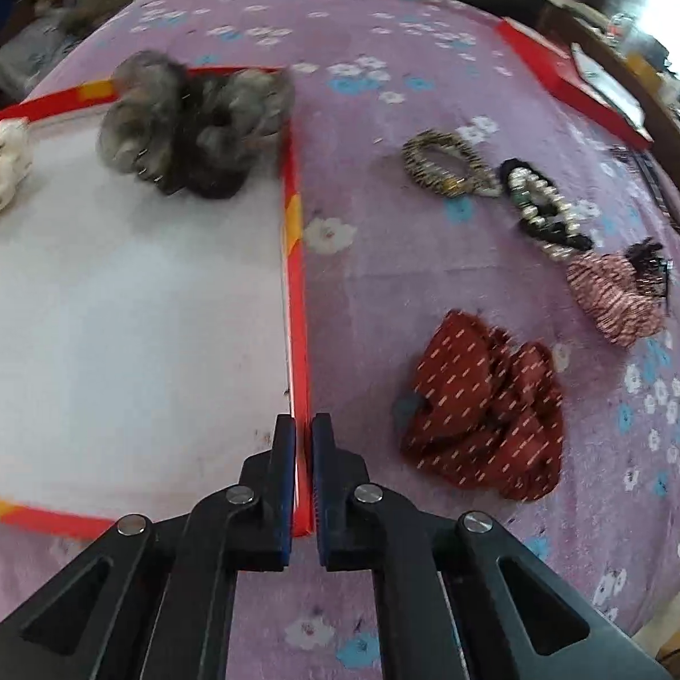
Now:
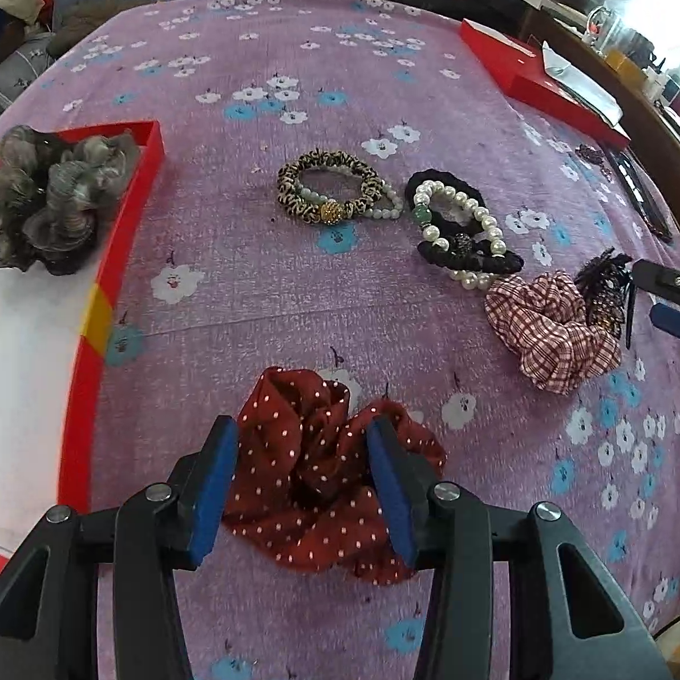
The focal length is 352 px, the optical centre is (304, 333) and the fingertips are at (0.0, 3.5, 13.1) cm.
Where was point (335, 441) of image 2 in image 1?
[509, 374]
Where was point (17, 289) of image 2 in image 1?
[143, 222]
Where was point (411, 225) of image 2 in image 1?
[508, 204]
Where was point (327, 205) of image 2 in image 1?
[448, 179]
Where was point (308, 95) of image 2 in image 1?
[397, 78]
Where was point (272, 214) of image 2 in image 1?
[402, 182]
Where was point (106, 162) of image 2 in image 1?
[272, 95]
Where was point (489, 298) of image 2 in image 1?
[572, 268]
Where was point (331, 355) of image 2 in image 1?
[472, 306]
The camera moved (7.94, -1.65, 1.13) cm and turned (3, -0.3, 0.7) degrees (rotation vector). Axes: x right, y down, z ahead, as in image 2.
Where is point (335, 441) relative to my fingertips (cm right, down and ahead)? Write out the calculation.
In image 1: (509, 374)
Lens distortion: too large to triangulate
Depth ~ 12.0 cm
Right of the camera = (x - centre x) * depth / focal length = (335 - 304) * 12.0 / 352 = 1.1 cm
Down from the camera = (y - centre y) * depth / focal length = (441 - 333) * 12.0 / 352 = 3.7 cm
From the fingertips = (right, down, depth) - fingertips = (1.1, 3.7, 12.0) - (0.0, 3.5, 13.1) = (1.1, 0.2, -1.1) cm
Between the fingers? yes
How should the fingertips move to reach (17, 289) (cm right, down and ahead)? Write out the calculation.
In image 1: (143, 222)
Lens distortion: too large to triangulate
Depth ~ 15.3 cm
Right of the camera ~ -16.8 cm
Down from the camera ~ -2.6 cm
From the fingertips = (right, down, depth) - fingertips = (-16.8, -2.6, 15.3) - (0.0, 3.5, 13.1) = (-16.8, -6.1, 2.2) cm
Between the fingers? no
